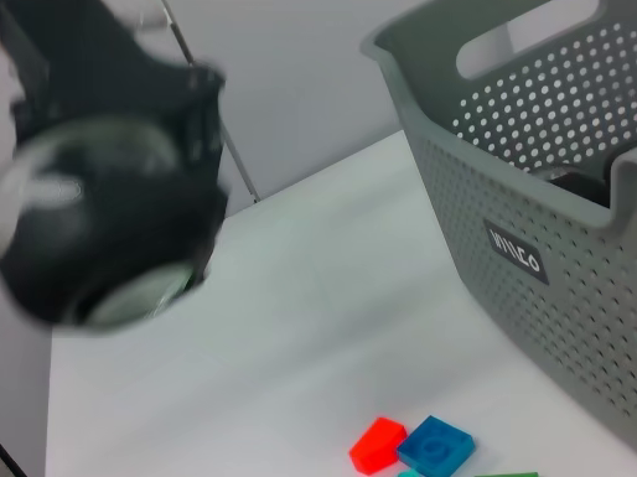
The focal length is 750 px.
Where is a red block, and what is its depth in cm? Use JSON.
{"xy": [373, 452], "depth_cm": 43.3}
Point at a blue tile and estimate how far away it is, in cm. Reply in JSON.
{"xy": [436, 449], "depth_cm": 42.3}
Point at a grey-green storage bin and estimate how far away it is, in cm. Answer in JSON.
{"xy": [576, 288], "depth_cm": 33.7}
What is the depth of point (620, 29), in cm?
52.9
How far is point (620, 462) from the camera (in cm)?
38.1
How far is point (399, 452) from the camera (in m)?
0.429
